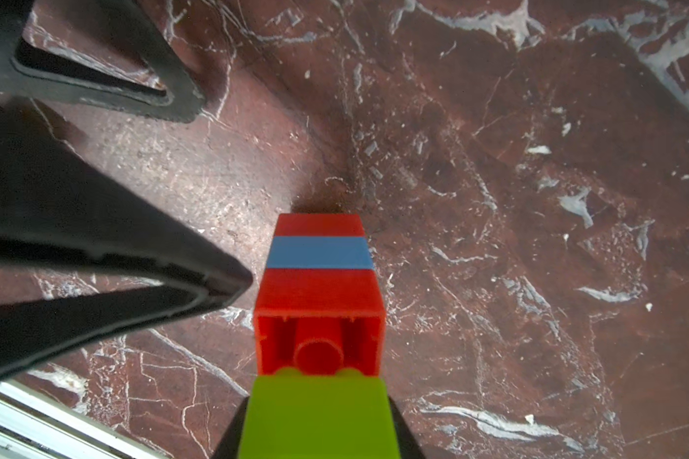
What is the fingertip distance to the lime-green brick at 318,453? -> Approximately 31 mm
